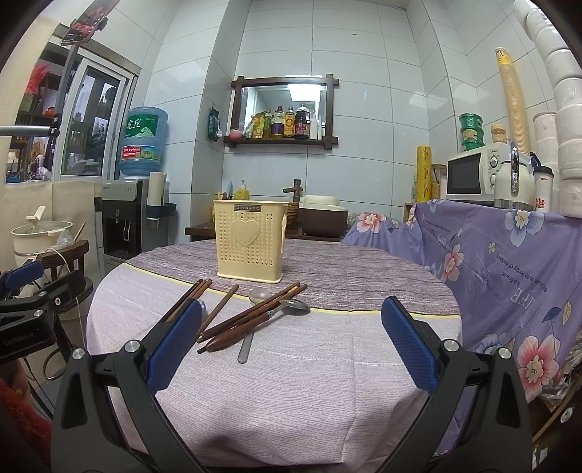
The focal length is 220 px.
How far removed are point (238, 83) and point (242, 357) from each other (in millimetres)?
1711

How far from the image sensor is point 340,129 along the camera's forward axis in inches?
53.23

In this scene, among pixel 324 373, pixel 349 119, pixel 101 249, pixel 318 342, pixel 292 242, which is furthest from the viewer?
pixel 349 119

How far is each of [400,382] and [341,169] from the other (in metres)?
1.377

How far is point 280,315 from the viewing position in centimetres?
29.9

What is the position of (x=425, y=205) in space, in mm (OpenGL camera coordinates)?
(730, 165, -1067)

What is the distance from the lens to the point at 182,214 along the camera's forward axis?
1.139 metres

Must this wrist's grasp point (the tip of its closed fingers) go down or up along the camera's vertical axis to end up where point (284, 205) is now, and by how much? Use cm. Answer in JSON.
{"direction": "up", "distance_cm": 9.0}

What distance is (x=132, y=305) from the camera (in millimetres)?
264

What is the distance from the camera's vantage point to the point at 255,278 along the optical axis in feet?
1.394

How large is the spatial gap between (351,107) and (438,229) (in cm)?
99.0

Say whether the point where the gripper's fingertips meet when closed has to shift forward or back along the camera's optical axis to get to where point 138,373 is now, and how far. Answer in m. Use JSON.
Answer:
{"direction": "back", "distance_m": 0.082}

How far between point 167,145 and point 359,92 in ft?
4.293

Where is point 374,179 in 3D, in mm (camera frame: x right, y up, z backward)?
(544, 364, -1376)

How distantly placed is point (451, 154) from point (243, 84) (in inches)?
57.83

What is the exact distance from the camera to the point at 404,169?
4.389ft

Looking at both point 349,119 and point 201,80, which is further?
point 349,119

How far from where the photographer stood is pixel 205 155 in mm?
1208

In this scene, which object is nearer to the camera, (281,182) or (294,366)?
(294,366)

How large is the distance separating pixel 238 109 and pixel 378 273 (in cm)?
145.3

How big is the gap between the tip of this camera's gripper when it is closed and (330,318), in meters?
0.192

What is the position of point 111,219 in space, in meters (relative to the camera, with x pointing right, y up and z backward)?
(-0.963, 0.083, -0.911)

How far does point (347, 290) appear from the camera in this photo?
395 mm

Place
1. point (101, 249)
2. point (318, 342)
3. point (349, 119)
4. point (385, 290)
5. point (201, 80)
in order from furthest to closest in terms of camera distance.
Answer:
1. point (349, 119)
2. point (201, 80)
3. point (101, 249)
4. point (385, 290)
5. point (318, 342)

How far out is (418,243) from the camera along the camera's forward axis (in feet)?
3.204

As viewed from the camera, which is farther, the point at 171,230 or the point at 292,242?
the point at 171,230

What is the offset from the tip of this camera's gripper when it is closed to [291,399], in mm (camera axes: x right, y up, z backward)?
(-1, -99, -19)
